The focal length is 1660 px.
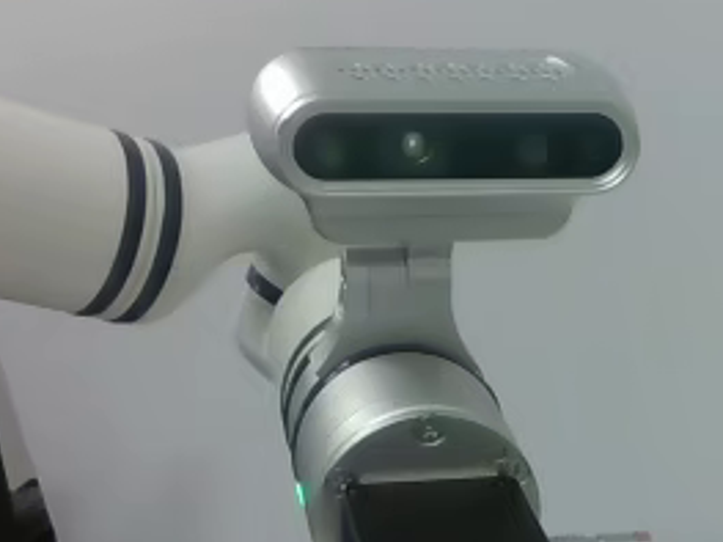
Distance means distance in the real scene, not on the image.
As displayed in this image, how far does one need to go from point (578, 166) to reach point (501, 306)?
415 mm

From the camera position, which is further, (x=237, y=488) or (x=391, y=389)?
(x=237, y=488)

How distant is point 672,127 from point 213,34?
0.22 m

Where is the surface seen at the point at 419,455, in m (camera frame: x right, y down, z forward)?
(0.015, 0.048, 0.437)

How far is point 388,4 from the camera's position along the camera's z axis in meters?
0.81

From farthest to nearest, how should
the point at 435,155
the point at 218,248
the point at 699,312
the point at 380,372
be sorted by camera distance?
the point at 699,312 → the point at 218,248 → the point at 380,372 → the point at 435,155

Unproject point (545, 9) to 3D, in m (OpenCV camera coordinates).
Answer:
(0.089, -0.125, 0.807)

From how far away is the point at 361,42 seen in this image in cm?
81.4

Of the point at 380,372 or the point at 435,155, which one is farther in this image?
the point at 380,372

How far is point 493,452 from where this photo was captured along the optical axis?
438 millimetres

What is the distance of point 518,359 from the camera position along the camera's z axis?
2.715ft

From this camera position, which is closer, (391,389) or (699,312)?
(391,389)

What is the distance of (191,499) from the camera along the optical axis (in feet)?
2.74

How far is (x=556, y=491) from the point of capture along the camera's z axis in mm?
835

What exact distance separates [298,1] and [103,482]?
252 mm

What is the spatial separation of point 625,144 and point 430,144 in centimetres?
5.0

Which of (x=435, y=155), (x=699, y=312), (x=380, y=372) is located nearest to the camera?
(x=435, y=155)

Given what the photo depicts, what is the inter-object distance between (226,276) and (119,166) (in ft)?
0.94

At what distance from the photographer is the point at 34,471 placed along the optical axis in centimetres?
83.7

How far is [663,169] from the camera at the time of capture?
2.675 feet

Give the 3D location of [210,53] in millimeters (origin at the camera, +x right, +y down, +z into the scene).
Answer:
(-70, -102, 813)

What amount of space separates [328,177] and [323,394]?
86 mm

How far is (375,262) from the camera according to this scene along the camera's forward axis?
462 millimetres
